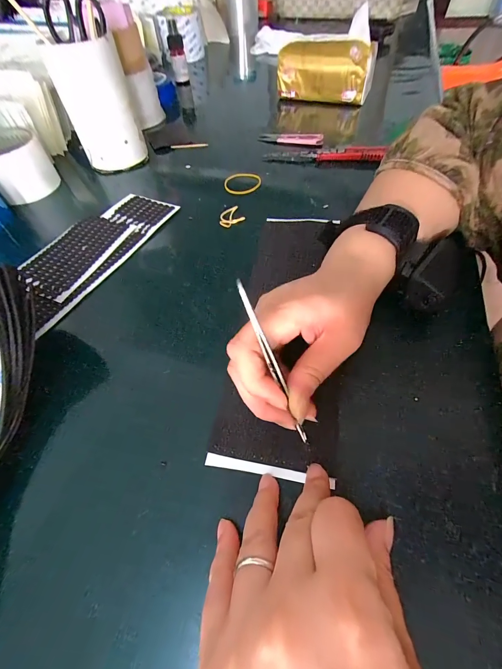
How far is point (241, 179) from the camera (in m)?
0.39
